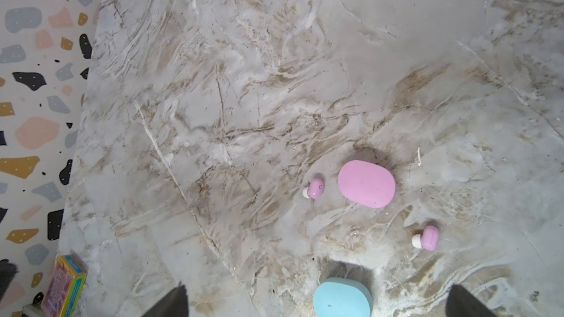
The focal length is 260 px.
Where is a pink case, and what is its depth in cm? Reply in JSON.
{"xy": [366, 181], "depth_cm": 26.4}
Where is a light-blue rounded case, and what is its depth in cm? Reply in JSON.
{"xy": [342, 300], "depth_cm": 25.9}
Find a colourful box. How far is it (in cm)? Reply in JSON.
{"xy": [69, 274], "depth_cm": 43.6}
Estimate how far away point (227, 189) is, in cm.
35.9
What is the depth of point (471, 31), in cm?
26.8
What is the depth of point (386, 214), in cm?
27.8
